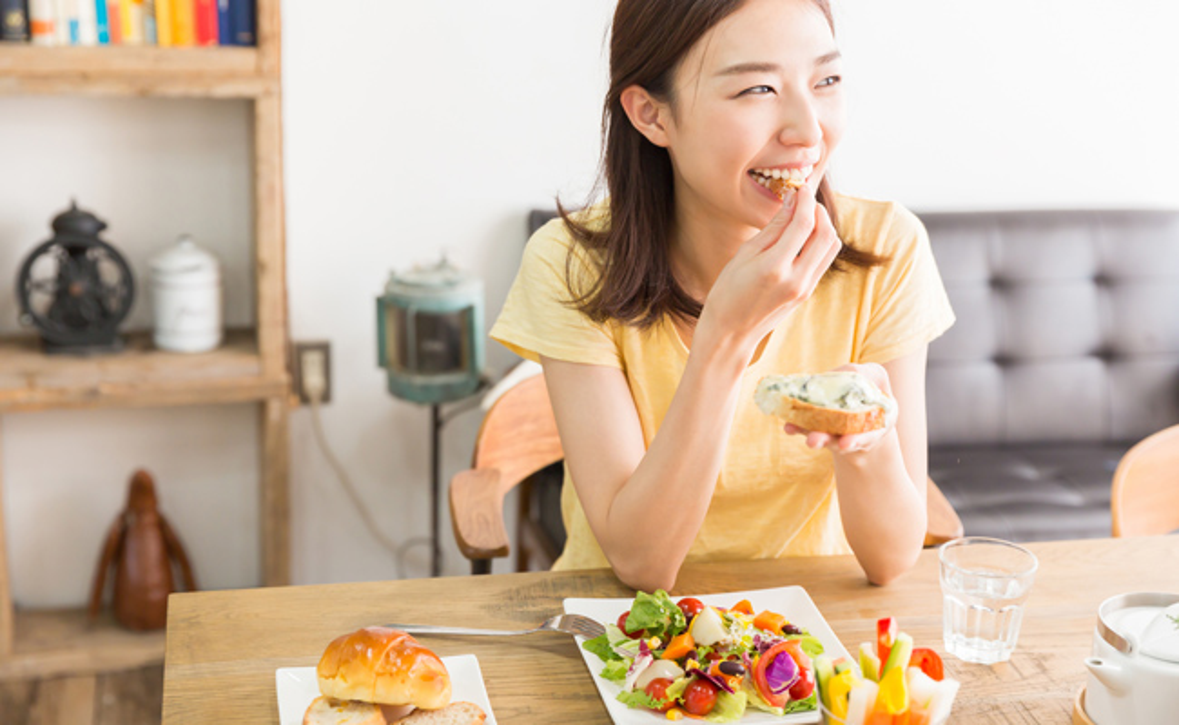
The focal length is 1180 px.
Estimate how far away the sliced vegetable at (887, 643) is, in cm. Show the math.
Edge pixels: (883, 617), (882, 664)
Real size ≈ 3.7 cm
Size in pixels = √((883 - 882)² + (664 - 617)²) = 47 px
Depth = focal length · real size / size in pixels = 1180 · 3.7 / 47 = 92.9 cm
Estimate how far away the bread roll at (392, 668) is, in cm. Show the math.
Edge pixels: (316, 670), (451, 684)
Real size ≈ 11.0 cm
Size in pixels = √((451 - 316)² + (684 - 670)²) = 136 px
Depth = focal length · real size / size in pixels = 1180 · 11.0 / 136 = 95.4 cm
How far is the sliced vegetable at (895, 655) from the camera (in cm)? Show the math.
Edge pixels: (902, 632), (882, 678)
Real size ≈ 3.8 cm
Size in pixels = √((902 - 882)² + (678 - 632)²) = 50 px
Depth = focal length · real size / size in pixels = 1180 · 3.8 / 50 = 89.7 cm
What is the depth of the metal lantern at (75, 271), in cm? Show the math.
Edge pixels: (72, 201), (72, 354)
Real size ≈ 31.3 cm
Size in pixels = 354 - 201 = 153 px
Depth = focal length · real size / size in pixels = 1180 · 31.3 / 153 = 241.4 cm
